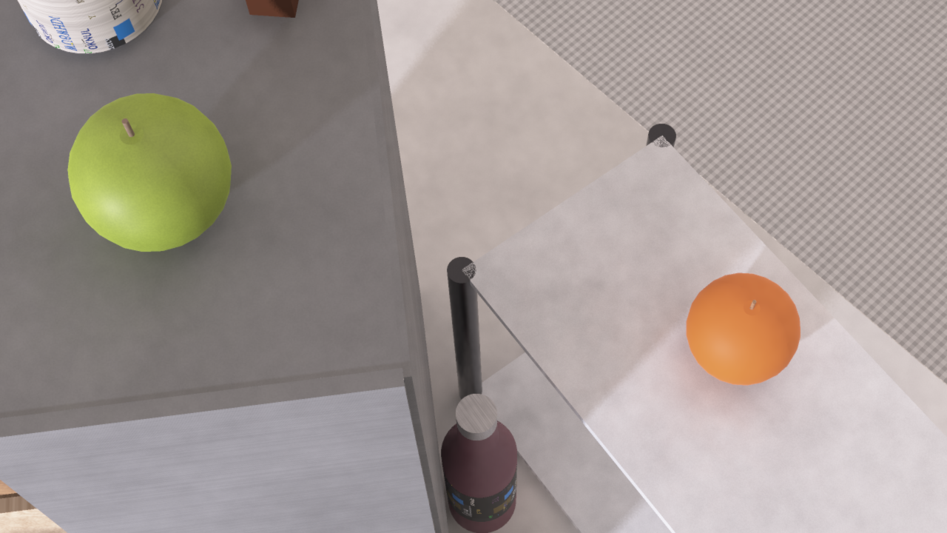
Question: In the actual world, the bottle at <479, 466> is how far from point <637, 155>? Use a full sentence.
Answer: Between the bottle at <479, 466> and point <637, 155>, the distance is 26.5 cm.

Question: How far are point <900, 135> and point <237, 212> from each other? Use a full sentence.
Answer: The segment joining point <900, 135> and point <237, 212> has a length of 164.6 cm.

Question: Not the pixel distance, the real one: how far is point <900, 377> from point <454, 94>? Tell me briefly.
Answer: Straight-line distance, point <900, 377> to point <454, 94>: 51.6 cm.

Question: Does the camera see point <338, 498> from a shorter distance than the bottle at <479, 466>? True or false?
Answer: True.

